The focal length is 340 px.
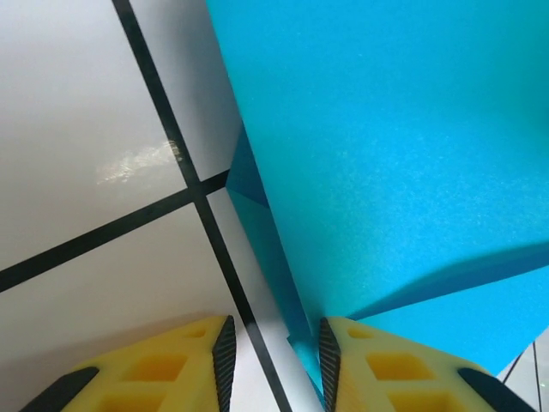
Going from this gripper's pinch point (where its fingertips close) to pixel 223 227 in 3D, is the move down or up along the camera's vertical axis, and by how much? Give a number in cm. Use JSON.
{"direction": "up", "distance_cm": 2.9}

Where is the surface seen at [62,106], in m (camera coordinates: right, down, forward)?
(-0.045, -0.021, 0.071)

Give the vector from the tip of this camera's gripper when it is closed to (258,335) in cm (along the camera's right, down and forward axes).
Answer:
(-0.6, 0.5, 1.1)

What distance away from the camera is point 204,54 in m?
0.09

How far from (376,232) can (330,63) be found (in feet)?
0.15

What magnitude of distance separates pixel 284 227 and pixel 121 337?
0.157 ft

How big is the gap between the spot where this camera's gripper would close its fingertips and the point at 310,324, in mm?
12

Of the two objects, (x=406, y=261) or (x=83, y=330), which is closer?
(x=83, y=330)

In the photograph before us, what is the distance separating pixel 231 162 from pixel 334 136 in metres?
0.03

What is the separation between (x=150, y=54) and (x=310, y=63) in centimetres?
3.8

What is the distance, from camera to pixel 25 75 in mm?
67

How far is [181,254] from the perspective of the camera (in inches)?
3.49

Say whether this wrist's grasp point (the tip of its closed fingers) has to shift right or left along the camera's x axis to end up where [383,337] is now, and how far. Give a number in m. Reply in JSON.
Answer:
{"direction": "right", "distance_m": 0.023}

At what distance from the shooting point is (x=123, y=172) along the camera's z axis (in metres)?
0.08

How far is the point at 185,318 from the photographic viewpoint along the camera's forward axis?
3.57 inches

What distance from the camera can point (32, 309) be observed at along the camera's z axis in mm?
70

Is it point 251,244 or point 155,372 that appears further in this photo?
point 251,244

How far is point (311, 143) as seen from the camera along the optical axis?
0.268 ft

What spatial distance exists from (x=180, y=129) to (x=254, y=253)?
0.04 m

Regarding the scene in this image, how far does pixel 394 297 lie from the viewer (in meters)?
0.10

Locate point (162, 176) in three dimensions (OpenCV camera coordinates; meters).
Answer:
(-0.027, -0.008, 0.084)

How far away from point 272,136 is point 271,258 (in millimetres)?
39

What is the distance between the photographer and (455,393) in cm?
5.5

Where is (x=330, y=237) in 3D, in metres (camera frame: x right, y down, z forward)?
(0.016, 0.008, 0.091)
